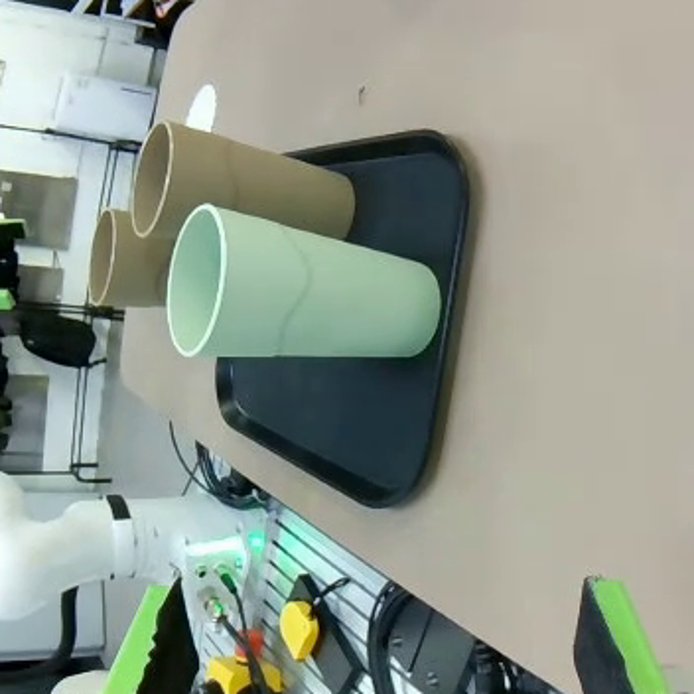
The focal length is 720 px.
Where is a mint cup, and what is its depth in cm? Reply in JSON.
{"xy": [259, 286], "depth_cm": 37.6}
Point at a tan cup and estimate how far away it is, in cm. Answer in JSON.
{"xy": [190, 168], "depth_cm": 45.8}
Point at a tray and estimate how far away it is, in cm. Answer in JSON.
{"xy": [351, 420], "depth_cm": 54.5}
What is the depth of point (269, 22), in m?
0.71
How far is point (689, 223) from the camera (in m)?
0.32
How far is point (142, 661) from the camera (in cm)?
11.2
